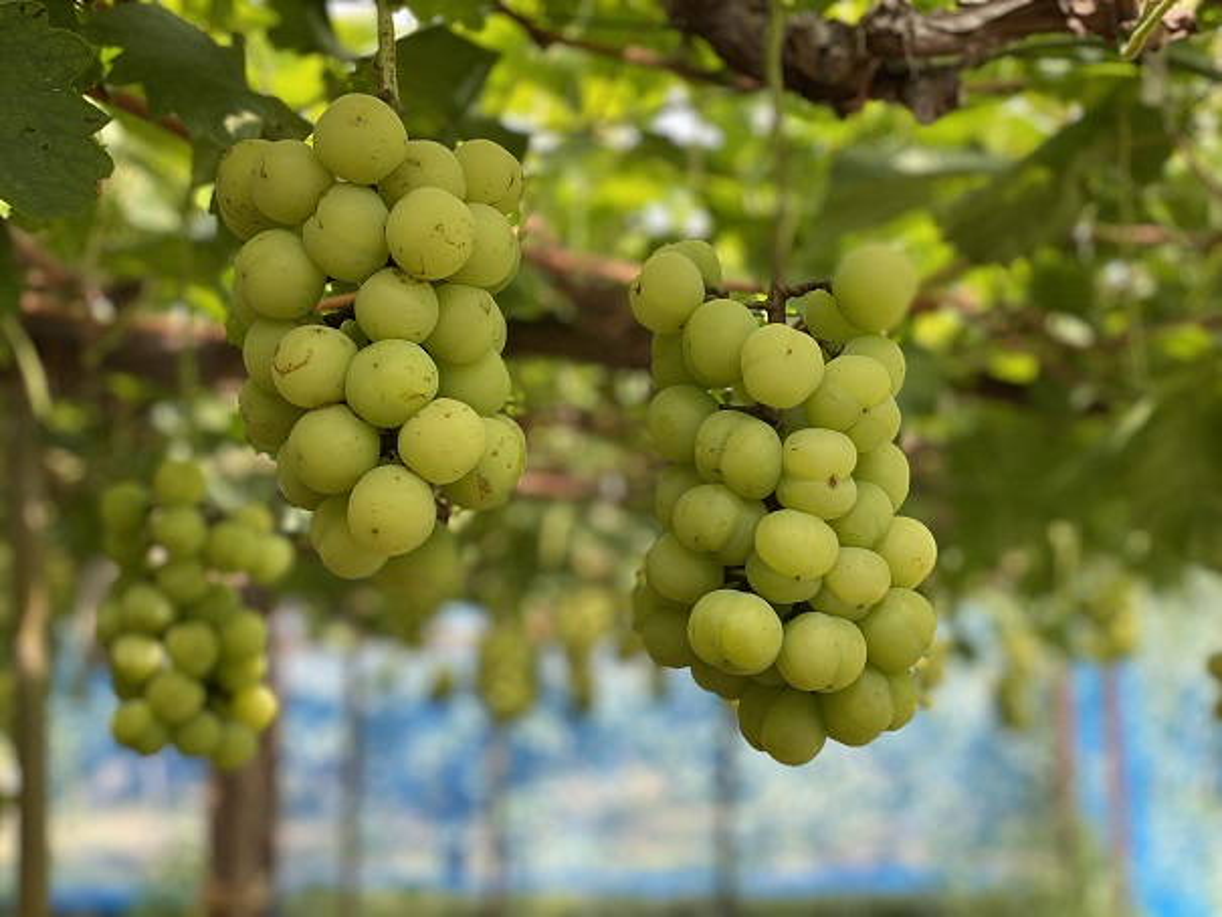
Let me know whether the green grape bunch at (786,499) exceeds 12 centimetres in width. no
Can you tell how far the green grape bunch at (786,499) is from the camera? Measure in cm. The green grape bunch at (786,499) sits about 69.6 centimetres away.
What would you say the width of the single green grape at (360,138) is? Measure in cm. The single green grape at (360,138): about 2.7 centimetres.
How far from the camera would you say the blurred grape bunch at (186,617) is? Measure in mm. Approximately 988 millimetres.
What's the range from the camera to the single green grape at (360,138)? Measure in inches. The camera is 26.6 inches from the single green grape at (360,138).
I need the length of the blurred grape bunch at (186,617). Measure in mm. Probably 135 millimetres.
